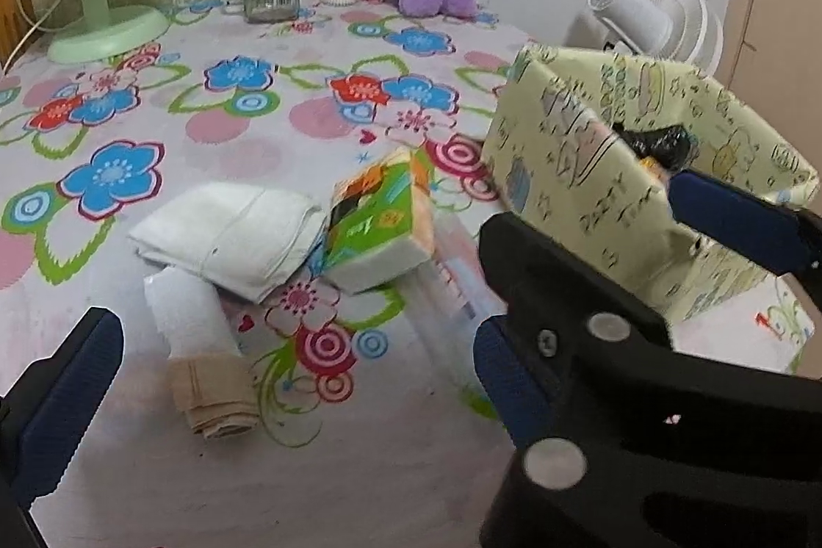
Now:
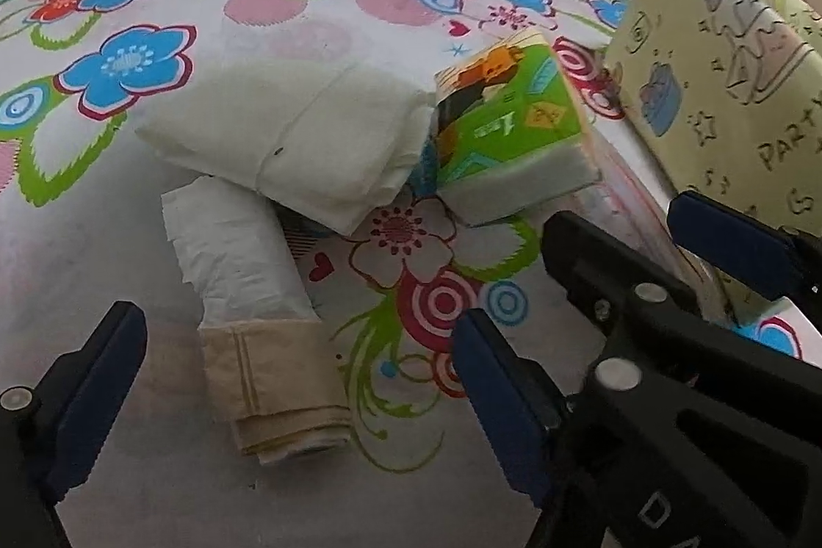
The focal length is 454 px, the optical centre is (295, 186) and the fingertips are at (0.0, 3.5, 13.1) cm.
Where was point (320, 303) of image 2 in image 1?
[244, 345]
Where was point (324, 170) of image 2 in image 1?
[242, 261]
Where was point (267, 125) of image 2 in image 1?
[208, 232]
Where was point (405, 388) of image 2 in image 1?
[297, 397]
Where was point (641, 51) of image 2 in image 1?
[505, 147]
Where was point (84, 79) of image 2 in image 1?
[80, 187]
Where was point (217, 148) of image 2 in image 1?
[176, 247]
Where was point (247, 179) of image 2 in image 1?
[195, 268]
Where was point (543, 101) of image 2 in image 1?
[391, 208]
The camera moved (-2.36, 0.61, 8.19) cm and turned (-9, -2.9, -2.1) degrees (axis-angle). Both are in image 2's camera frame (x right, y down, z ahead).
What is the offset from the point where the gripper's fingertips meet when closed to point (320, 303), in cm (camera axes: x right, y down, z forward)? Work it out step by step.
In image 1: (244, 345)
Lens distortion: too large to triangulate
Depth by eye ≈ 13.8 cm
Right of the camera = (x - centre x) * depth / focal length = (320 - 295) * 13.8 / 454 = 0.8 cm
Down from the camera = (y - centre y) * depth / focal length = (303 - 186) * 13.8 / 454 = 3.6 cm
From the fingertips = (right, down, depth) - fingertips = (0.8, 3.6, 13.8) - (0.0, 3.5, 13.1) = (0.8, 0.1, 0.7) cm
If I closed now, would that point be between the fingertips? maybe
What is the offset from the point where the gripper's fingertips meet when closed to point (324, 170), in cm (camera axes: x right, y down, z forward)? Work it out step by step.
In image 1: (242, 261)
Lens distortion: small
Without the rotation = (242, 261) rotated by (9, 2.9, 2.1) degrees = (264, 187)
Parallax in x = 264 - 324 = -60 px
Pixels from centre = 264 - 295 = -31 px
Depth = (focal length * move right - pixels from centre * move ahead) / parallax = (454 * (-2.36) - (-31) * 8.19) / (-60) = (-1071.44 - (-253.89)) / (-60) = -817.55 / (-60) = 13.6 cm
Right of the camera = (x - centre x) * depth / focal length = (324 - 295) * 13.6 / 454 = 0.9 cm
Down from the camera = (y - centre y) * depth / focal length = (170 - 186) * 13.6 / 454 = -0.5 cm
From the fingertips = (right, down, depth) - fingertips = (0.9, -0.5, 13.6) - (0.0, 3.5, 13.1) = (0.9, -4.0, 0.5) cm
If I closed now, would that point be between the fingertips? no
